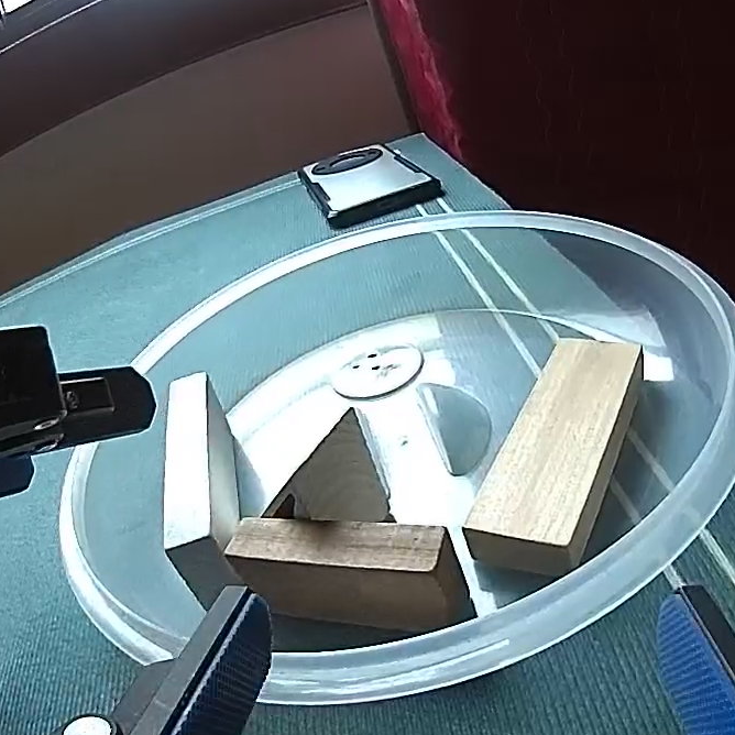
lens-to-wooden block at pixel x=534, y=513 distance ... 17.6 cm
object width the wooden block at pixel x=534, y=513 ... 3.2 cm
